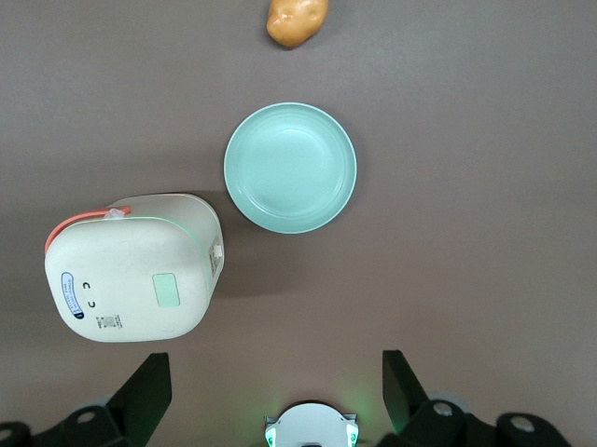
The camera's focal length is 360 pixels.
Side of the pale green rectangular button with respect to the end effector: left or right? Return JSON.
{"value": "left"}

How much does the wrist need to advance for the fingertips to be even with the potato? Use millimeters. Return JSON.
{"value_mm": 339}

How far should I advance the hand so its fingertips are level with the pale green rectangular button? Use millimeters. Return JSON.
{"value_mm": 265}

